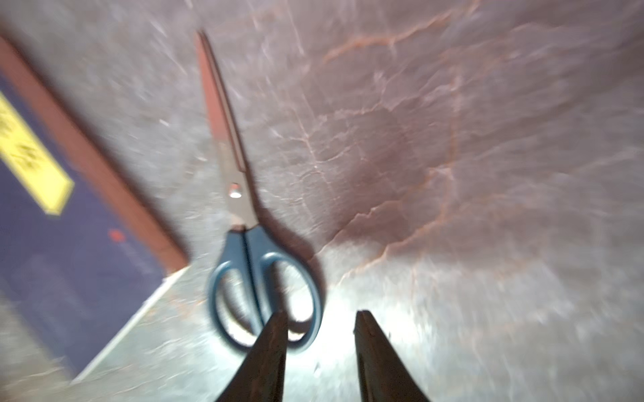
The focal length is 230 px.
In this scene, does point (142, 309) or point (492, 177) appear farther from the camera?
point (142, 309)

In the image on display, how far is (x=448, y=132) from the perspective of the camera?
0.11 metres

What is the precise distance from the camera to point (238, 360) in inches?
5.71

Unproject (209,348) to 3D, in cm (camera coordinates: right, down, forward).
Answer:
(-7.1, 9.2, 14.8)

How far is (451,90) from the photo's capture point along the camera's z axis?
10.5 cm

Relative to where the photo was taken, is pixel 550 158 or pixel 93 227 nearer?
pixel 550 158

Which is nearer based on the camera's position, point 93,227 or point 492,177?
point 492,177

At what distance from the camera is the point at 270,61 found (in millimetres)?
118

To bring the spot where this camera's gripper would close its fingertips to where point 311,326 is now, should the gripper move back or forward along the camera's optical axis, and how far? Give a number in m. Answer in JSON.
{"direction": "forward", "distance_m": 0.030}

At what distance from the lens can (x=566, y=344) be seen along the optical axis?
109 mm

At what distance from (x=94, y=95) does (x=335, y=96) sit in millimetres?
149

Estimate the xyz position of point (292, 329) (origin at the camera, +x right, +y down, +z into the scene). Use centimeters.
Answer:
(-1.5, 7.3, 13.5)

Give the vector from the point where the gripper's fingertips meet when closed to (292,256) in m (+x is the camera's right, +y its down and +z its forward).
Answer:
(-0.014, -0.021, 0.027)

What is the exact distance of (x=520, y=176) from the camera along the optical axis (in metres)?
0.10

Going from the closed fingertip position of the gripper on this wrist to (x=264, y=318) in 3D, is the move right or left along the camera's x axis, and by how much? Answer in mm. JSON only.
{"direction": "left", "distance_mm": 30}

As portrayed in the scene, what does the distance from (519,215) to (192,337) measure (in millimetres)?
199

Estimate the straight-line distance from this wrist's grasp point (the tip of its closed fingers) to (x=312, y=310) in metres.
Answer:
0.04

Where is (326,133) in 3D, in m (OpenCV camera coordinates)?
(0.004, -0.031, 0.118)

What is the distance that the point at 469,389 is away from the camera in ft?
0.39

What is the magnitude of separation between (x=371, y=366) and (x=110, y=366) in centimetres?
20.6

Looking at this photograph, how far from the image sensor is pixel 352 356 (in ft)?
0.43

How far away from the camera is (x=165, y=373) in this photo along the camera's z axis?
6.18 inches

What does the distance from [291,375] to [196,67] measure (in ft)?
0.59

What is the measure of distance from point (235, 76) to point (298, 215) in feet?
0.26

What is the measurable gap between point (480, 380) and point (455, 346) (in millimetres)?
21
